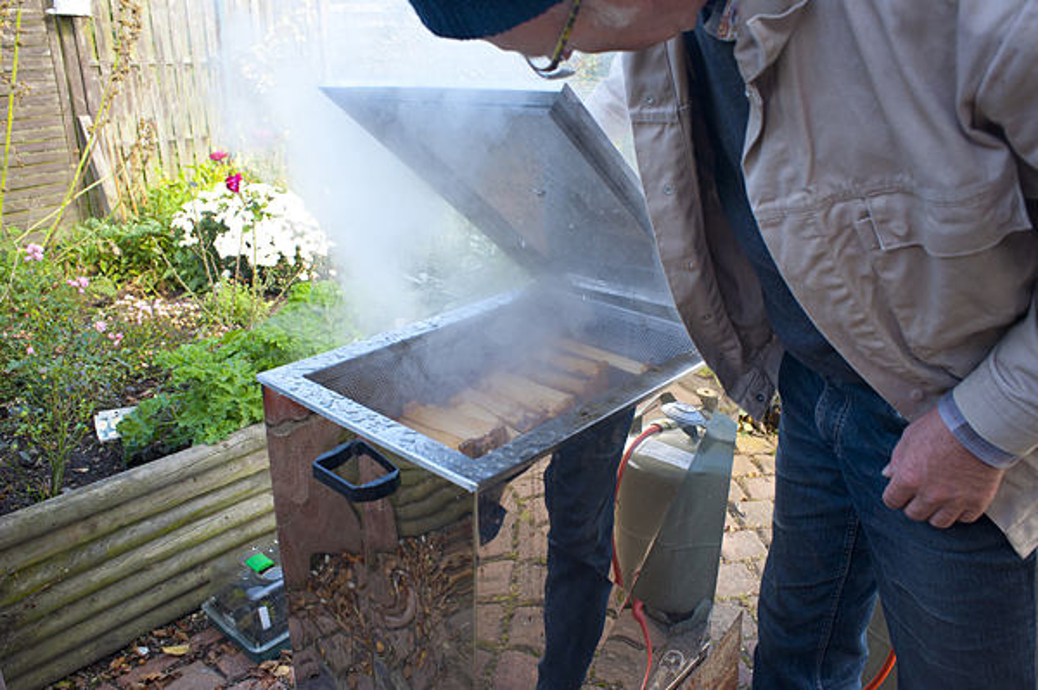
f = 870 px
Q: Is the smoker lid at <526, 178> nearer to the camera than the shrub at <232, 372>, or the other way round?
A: the smoker lid
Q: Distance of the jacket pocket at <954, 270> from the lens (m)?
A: 0.90m
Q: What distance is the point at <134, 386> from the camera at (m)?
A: 2.24m
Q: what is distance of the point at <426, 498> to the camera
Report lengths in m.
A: 1.07m
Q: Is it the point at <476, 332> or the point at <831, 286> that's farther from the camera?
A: the point at <476, 332>
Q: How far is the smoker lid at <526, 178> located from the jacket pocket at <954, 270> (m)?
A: 0.69m
